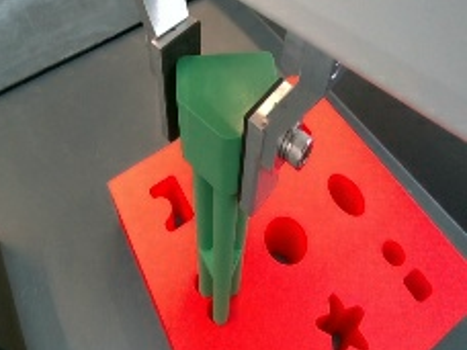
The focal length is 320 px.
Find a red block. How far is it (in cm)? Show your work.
Position in the image: (347, 283)
Opposite edges: (168, 339), (437, 229)
Size in the image = sqrt((437 - 168)^2 + (339 - 229)^2) = 291 px
Actual size ≈ 23.3 cm
Distance from the camera = focal length * actual size / size in the image = 320 * 23.3 / 291 = 25.6 cm
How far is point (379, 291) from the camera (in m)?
0.24
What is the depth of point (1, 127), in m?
0.39
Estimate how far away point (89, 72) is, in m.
0.43
